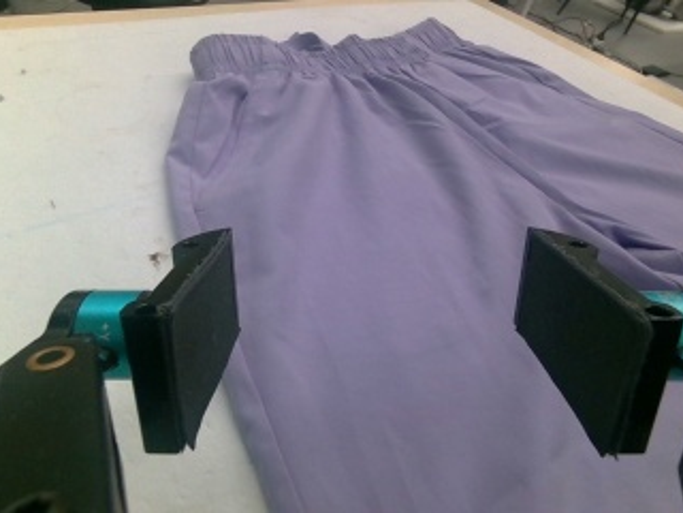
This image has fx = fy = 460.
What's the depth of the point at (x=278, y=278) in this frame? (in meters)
Approximately 0.199 m
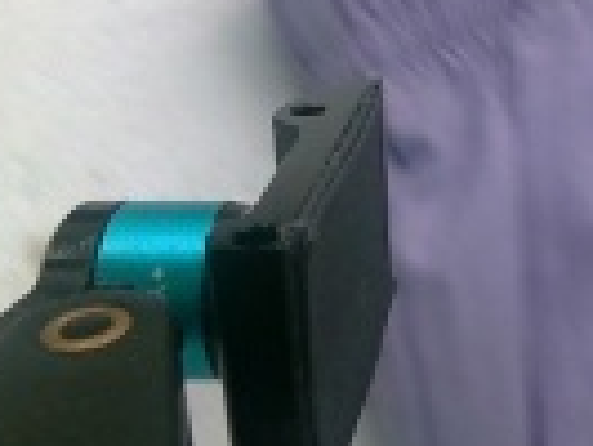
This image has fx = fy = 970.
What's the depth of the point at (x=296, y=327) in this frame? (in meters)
Approximately 0.077 m
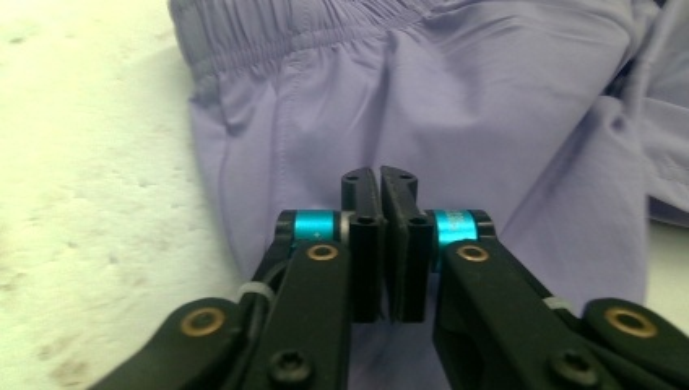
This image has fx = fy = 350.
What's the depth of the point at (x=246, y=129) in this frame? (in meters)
Approximately 0.134 m
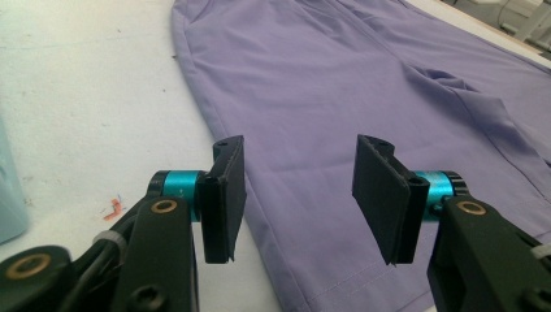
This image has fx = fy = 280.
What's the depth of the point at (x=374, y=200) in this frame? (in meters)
Approximately 0.091 m
